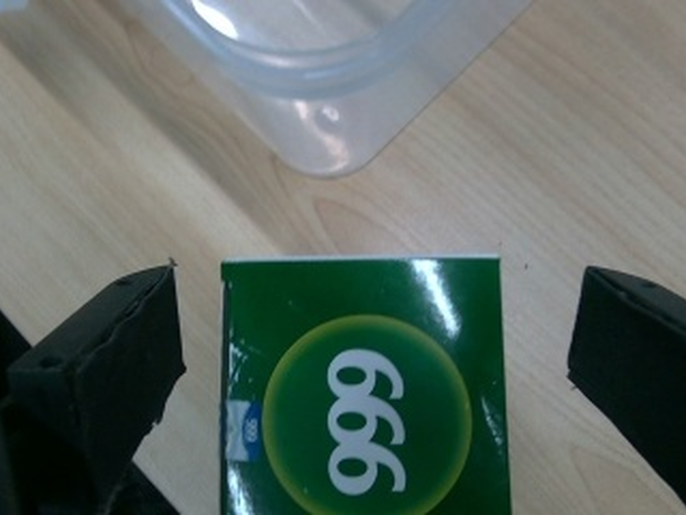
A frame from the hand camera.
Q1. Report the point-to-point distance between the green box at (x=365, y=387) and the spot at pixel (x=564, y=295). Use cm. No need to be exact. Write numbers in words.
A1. Twelve centimetres

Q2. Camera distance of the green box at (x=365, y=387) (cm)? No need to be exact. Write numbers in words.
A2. Twelve centimetres

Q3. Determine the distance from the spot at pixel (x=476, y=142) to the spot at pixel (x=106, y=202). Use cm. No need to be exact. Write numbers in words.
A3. Seventeen centimetres

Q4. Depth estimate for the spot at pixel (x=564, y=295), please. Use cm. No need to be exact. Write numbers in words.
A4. Twenty centimetres

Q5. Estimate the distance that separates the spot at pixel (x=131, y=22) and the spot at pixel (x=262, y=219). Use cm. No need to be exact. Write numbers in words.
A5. Eleven centimetres

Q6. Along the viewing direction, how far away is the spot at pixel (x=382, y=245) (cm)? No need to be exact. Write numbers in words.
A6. Twenty centimetres

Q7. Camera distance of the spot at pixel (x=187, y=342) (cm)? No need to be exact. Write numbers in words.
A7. Twenty centimetres

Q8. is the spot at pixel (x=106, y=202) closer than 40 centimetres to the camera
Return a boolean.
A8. True

